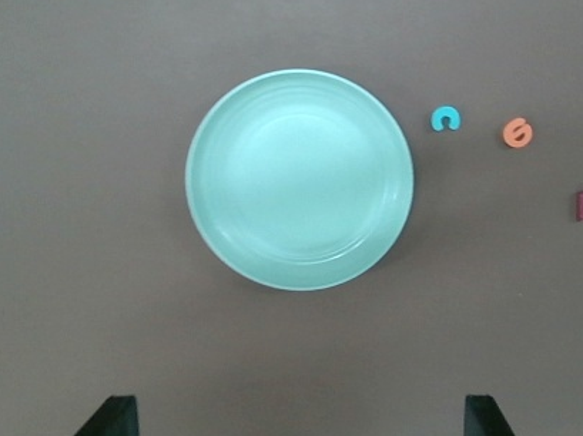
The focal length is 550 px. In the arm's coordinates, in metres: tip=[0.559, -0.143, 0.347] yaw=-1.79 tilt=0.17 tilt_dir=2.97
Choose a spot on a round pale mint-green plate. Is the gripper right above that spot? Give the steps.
Round pale mint-green plate: pixel (300, 170)
Spot straight below the gripper: (323, 169)
Gap right in the image ≈ -0.020 m
Gap up in the image ≈ 0.000 m
Image right, in the arm's axes = (cos(yaw), sin(yaw)) = (cos(-1.79), sin(-1.79)) = (-0.217, -0.976)
Image up, in the arm's axes = (-sin(yaw), cos(yaw)) = (0.976, -0.217)
Move = gap right × image right + gap up × image up = -0.020 × (-0.217, -0.976) + 0.000 × (0.976, -0.217) = (0.004, 0.020) m
Goal = tip + move = (0.559, -0.143) + (0.004, 0.020) = (0.563, -0.123) m
Distance to move = √(0.004² + 0.020²) = 0.02040 m
Lined up (within 0.02 m)? 0.02040 ≥ 0.02, so no
